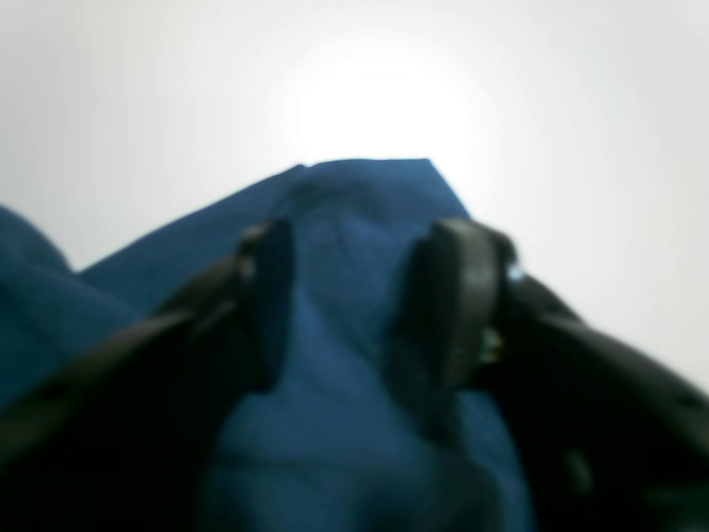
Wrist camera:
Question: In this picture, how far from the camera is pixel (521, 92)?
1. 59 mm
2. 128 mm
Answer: 2

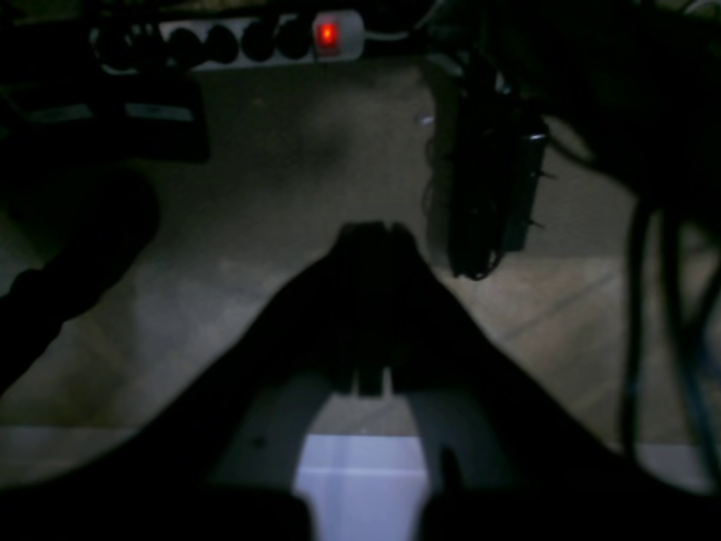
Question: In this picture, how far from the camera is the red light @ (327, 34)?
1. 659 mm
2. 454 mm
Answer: 2

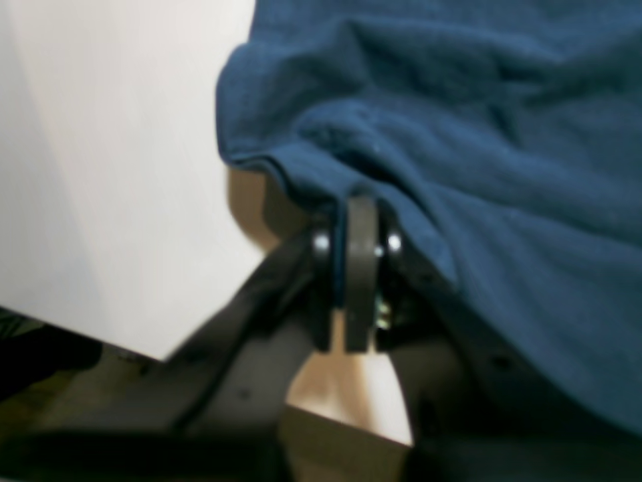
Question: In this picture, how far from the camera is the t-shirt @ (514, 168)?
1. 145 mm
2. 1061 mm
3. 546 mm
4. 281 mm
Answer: 1

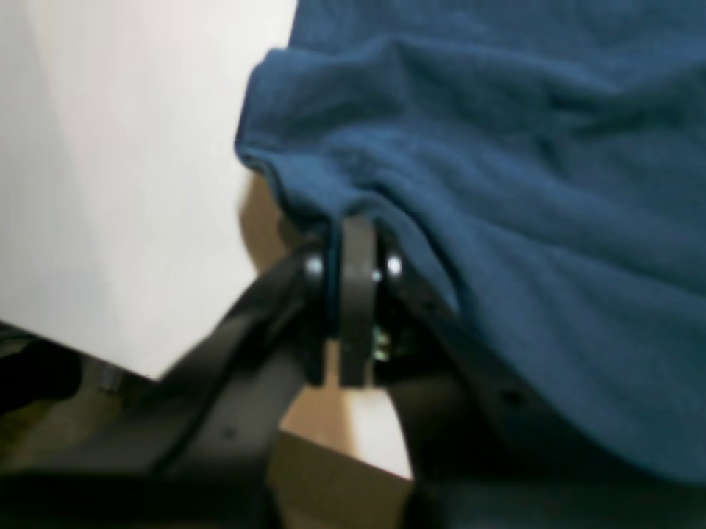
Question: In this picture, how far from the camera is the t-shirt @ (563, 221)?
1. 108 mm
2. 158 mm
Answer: 2

